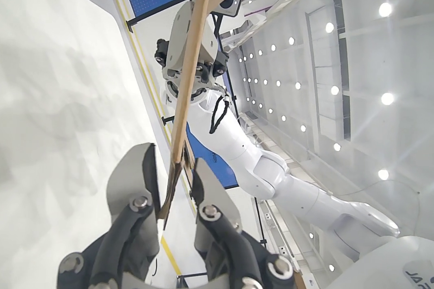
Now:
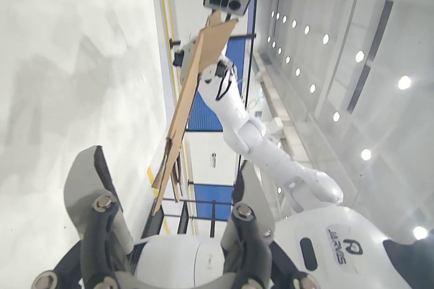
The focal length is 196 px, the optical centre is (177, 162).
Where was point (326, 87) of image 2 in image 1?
[315, 124]
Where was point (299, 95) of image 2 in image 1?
[293, 138]
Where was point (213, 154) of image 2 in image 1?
hidden
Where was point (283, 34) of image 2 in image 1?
[259, 92]
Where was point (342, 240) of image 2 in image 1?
[429, 281]
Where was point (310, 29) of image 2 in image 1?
[281, 82]
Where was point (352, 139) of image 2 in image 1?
[363, 163]
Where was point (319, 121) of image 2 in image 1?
[322, 155]
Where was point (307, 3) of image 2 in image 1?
[271, 63]
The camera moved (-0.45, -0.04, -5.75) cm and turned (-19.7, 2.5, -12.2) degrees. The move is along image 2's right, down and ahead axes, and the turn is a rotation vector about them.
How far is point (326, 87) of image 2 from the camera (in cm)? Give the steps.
Match in image 1: (315, 124)
Lens distortion: too large to triangulate
Depth ≈ 461.8 cm
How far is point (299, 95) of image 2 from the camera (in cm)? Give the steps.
Match in image 1: (293, 138)
Lens distortion: small
Without the rotation = (293, 138) rotated by (19.7, -2.5, 12.2) degrees = (301, 93)
Disparity in x = 301 − 299 = 2 px, too small to triangulate
Depth ≈ 562.0 cm
